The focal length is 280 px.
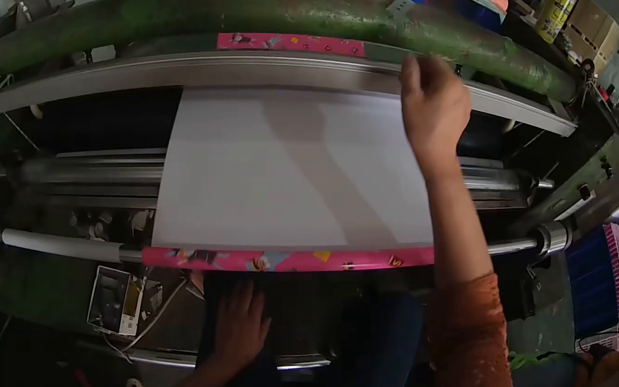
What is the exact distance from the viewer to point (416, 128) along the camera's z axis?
25.2 cm

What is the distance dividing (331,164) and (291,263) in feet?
0.60

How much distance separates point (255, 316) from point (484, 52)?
56.4 centimetres

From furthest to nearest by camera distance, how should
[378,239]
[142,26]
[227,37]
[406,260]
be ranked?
[227,37] → [378,239] → [406,260] → [142,26]

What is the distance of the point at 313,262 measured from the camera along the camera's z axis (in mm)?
359

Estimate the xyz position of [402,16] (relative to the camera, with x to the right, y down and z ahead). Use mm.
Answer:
(123, -225, 299)

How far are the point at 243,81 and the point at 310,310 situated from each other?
2.456ft

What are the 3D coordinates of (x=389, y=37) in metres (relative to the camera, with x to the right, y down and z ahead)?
(0.109, -0.204, 0.325)

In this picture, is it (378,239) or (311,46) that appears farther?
(311,46)

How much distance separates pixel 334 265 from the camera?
363 millimetres

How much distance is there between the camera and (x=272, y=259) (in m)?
0.35

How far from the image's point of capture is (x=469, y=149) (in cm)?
60.5

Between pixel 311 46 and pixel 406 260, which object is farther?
pixel 311 46

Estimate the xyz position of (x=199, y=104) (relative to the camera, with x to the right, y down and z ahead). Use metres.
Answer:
(-0.195, -0.161, 0.465)

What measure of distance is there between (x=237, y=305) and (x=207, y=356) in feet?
0.35

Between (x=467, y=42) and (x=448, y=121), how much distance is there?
20.4 centimetres

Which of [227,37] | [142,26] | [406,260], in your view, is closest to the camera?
[142,26]

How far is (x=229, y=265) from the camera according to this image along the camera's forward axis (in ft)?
1.12

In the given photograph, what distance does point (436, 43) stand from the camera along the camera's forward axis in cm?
32.8

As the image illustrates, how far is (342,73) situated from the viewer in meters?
0.32

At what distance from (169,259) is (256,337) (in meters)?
0.21

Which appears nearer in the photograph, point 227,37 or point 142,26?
point 142,26

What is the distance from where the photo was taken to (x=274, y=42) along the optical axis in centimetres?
78.8
